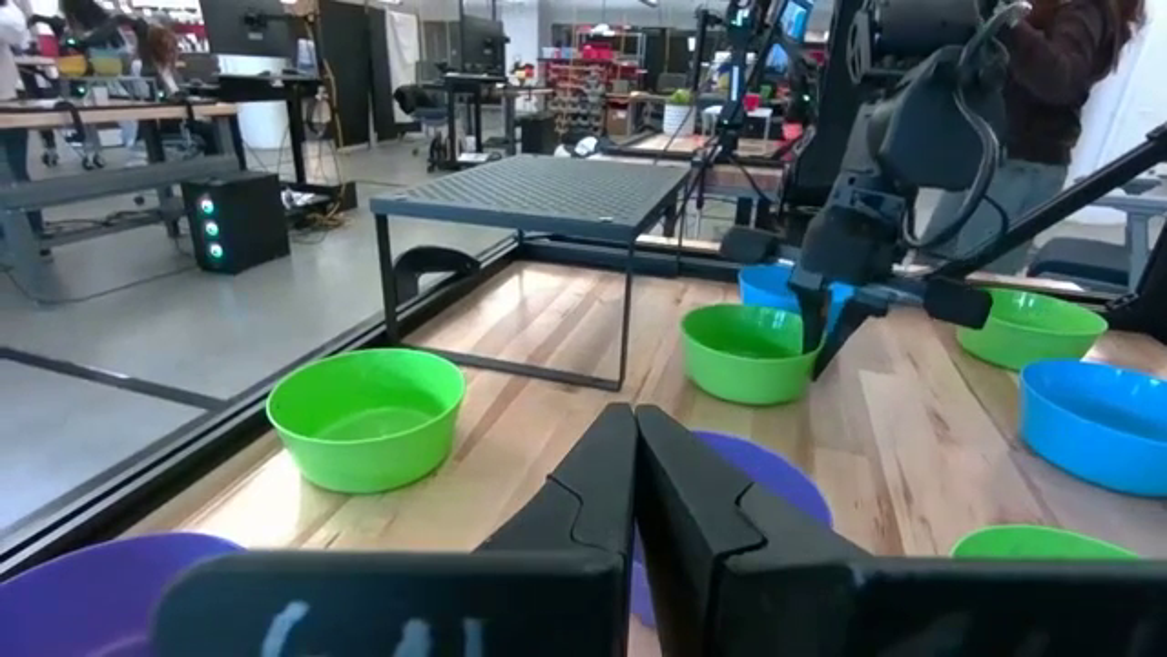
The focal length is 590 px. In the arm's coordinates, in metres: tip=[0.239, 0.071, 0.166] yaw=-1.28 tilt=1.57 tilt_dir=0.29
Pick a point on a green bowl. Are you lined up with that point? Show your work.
Green bowl: at (361, 409)
Spot straight below the gripper: below the picture
Gap right in the picture ≈ -0.169 m
Gap up in the picture ≈ 0.279 m
Picture right, in the arm's axes = (cos(yaw), sin(yaw)) = (cos(-1.28), sin(-1.28)) = (0.287, -0.958)
Picture up, in the arm's axes = (-sin(yaw), cos(yaw)) = (0.958, 0.287)
Move = gap right × picture right + gap up × picture up = -0.169 × (0.287, -0.958) + 0.279 × (0.958, 0.287) = (0.219, 0.242) m
New position = tip + move = (0.239, 0.071) + (0.219, 0.242) = (0.458, 0.313) m
Distance to move = √(0.219² + 0.242²) = 0.326 m
Lined up (within 0.02 m)? 0.326 ≥ 0.02, so no
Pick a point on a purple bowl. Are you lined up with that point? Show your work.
Purple bowl: at (79, 603)
Spot straight below the gripper: below the picture
Gap right in the picture ≈ -0.216 m
Gap up in the picture ≈ 0.091 m
Picture right, in the arm's axes = (cos(yaw), sin(yaw)) = (cos(-1.28), sin(-1.28)) = (0.287, -0.958)
Picture up, in the arm's axes = (-sin(yaw), cos(yaw)) = (0.958, 0.287)
Move = gap right × picture right + gap up × picture up = -0.216 × (0.287, -0.958) + 0.091 × (0.958, 0.287) = (0.025, 0.233) m
New position = tip + move = (0.239, 0.071) + (0.025, 0.233) = (0.264, 0.304) m
Distance to move = √(0.025² + 0.233²) = 0.234 m
Lined up (within 0.02 m)? 0.234 ≥ 0.02, so no
